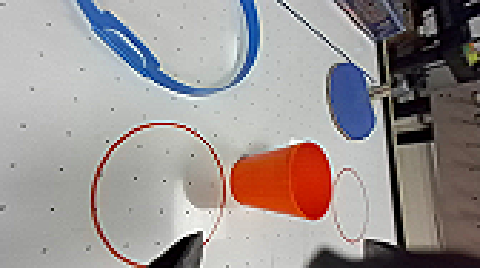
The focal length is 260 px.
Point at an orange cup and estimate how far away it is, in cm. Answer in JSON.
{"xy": [281, 181], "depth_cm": 21.5}
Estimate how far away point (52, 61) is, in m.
0.183
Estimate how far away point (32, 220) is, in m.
0.162
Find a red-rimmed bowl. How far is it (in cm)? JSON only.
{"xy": [152, 189], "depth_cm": 21.7}
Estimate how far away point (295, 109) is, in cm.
37.1
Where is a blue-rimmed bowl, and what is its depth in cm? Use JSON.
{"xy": [178, 49], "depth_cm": 25.7}
